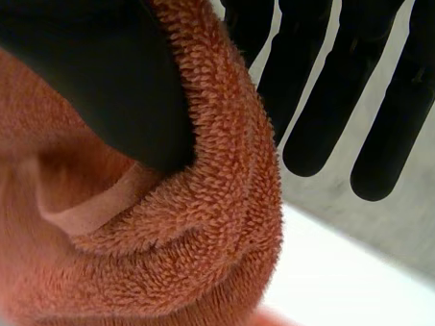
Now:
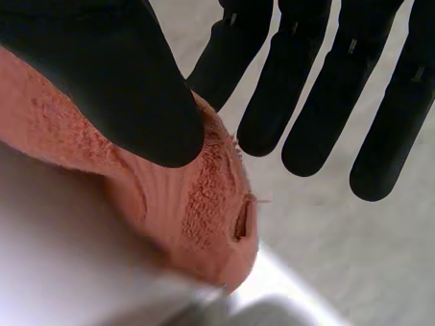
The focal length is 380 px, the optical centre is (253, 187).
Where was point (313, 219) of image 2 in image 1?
out of view
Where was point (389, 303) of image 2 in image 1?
out of view
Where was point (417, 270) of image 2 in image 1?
out of view
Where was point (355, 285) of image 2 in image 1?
out of view
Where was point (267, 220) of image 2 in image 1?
[422, 243]
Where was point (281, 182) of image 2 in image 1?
[429, 208]
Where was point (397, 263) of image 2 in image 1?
out of view
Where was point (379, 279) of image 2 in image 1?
out of view
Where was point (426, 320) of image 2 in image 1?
out of view
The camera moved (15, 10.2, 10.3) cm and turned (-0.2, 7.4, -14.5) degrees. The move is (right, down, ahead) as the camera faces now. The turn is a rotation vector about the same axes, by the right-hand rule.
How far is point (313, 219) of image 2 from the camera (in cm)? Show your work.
Match in image 1: out of view, so can't triangulate
Estimated depth ≈ 55.3 cm
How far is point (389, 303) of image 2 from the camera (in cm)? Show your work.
Match in image 1: out of view, so can't triangulate
Estimated depth ≈ 55.6 cm
